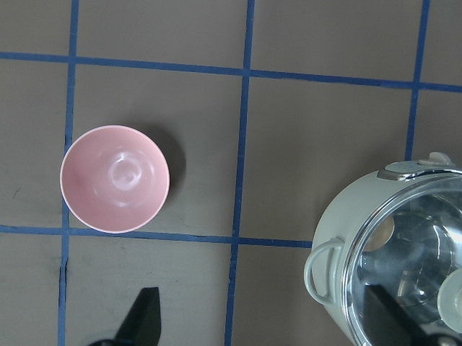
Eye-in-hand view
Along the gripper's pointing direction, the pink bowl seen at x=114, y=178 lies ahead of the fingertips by 11.9 inches.
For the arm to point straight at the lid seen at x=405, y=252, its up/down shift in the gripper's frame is 3.1 inches down.
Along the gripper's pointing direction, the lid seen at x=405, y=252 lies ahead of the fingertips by 10.9 inches.
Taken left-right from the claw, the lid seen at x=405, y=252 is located 8.6 inches to the right.
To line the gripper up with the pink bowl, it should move 6.9 inches to the left and 0.8 inches up.
